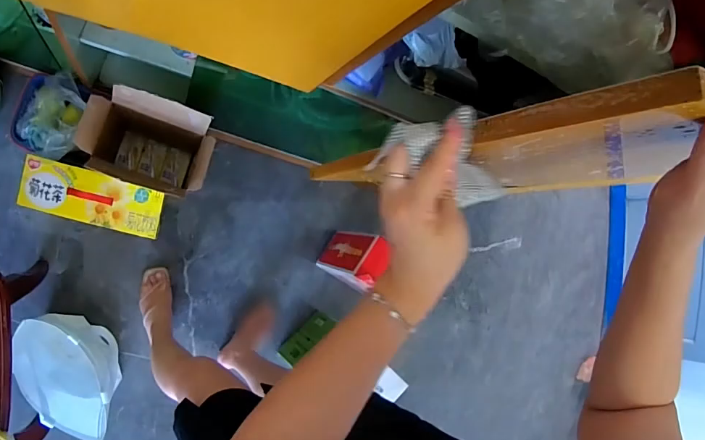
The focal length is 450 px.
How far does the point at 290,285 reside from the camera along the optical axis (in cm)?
125.2

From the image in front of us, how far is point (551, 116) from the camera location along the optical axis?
0.753ft

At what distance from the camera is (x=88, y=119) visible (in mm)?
708

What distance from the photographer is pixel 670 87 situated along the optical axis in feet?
0.514

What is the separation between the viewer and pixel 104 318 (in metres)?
1.076

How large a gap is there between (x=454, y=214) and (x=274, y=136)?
98.0cm

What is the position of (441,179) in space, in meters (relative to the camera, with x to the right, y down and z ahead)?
(0.061, -0.027, 0.303)

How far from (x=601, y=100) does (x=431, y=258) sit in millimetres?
157

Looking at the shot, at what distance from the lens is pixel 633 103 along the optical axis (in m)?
0.177

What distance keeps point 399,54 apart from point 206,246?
0.802 meters

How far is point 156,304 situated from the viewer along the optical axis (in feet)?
3.375

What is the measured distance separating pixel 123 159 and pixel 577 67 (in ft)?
3.345

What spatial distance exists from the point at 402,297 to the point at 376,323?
29mm

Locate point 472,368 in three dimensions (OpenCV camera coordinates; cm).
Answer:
(42.5, 54.2, 151.2)

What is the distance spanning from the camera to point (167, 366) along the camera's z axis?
2.616 ft

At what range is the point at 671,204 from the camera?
0.203 metres

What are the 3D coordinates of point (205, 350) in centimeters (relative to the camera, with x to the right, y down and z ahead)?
(-39.9, 36.2, 114.0)

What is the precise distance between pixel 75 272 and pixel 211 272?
1.265ft
